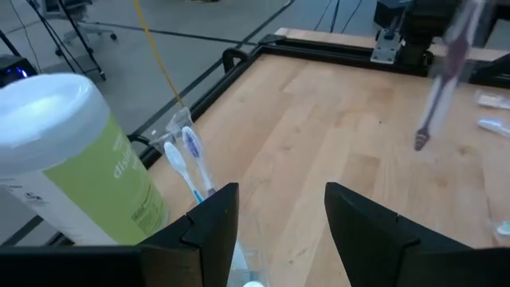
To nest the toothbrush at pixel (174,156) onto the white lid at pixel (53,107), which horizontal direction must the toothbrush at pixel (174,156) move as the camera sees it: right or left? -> Left
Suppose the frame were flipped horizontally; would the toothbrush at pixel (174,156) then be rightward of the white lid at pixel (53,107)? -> No
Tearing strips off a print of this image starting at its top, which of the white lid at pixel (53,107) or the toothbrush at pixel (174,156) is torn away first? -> The white lid
